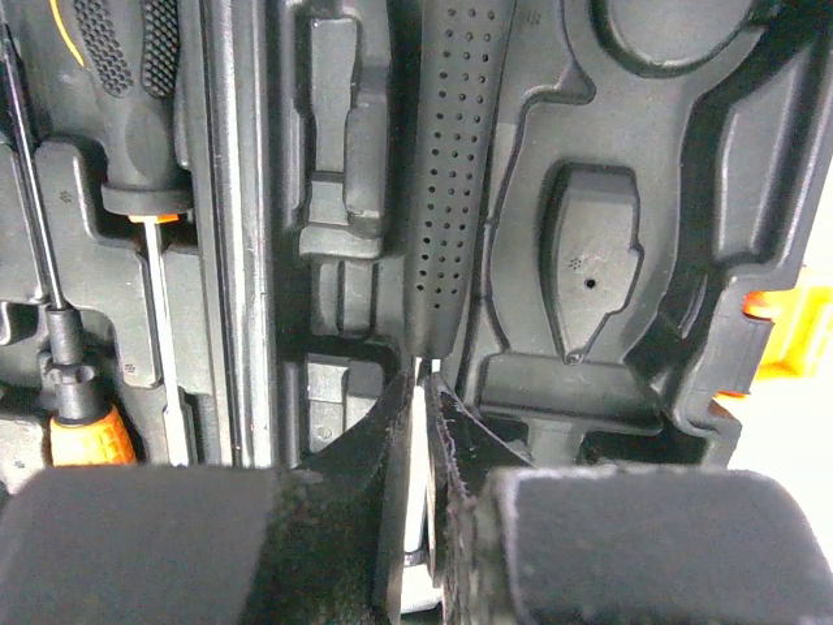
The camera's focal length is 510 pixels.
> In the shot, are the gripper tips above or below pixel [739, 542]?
The gripper tips appear above pixel [739, 542] in the shot.
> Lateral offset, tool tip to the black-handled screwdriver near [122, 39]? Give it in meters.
0.07 m left, approximately.
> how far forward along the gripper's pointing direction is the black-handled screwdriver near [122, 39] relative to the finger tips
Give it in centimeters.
About 5 cm.
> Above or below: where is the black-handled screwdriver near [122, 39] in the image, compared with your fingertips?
The black-handled screwdriver near [122, 39] appears above the fingertips in the image.
